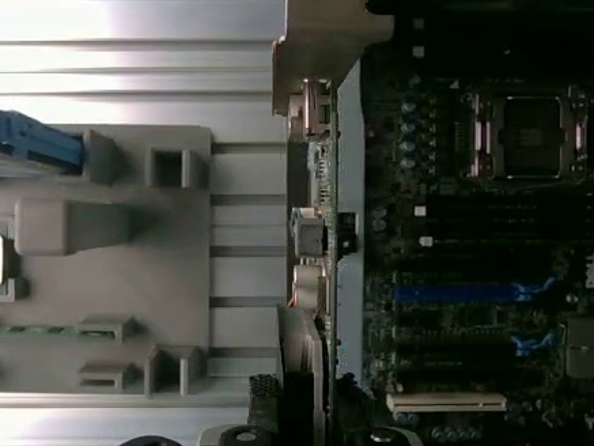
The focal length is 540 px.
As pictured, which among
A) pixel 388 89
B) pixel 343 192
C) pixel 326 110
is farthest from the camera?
pixel 388 89

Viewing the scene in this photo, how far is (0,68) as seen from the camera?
1.342ft

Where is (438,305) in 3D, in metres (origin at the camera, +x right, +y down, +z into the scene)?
(0.106, 0.062, 0.403)

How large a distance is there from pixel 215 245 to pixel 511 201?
0.741 feet

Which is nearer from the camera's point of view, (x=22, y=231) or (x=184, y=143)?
(x=22, y=231)

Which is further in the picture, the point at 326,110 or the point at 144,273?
the point at 144,273

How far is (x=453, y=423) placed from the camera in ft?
1.32

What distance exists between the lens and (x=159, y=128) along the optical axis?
41.0cm

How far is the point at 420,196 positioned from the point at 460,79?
9.2 centimetres

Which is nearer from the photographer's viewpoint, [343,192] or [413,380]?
[343,192]

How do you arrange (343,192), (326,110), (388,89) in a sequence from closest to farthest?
(326,110)
(343,192)
(388,89)

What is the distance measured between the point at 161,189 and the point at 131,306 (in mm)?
93

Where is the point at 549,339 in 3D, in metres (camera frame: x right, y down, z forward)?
(0.189, 0.087, 0.403)

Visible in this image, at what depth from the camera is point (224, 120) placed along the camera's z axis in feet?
1.36

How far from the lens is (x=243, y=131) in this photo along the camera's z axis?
0.42 metres

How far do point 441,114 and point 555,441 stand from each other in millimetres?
250

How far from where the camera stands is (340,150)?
0.815 ft

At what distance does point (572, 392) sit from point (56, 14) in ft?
1.61

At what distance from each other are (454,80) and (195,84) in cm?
19.6

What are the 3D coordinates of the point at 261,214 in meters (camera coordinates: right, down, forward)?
(-0.028, -0.007, 0.417)

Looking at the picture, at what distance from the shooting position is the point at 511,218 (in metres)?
0.40

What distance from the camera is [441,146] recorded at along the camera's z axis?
0.40 m

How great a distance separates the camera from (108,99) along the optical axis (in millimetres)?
412
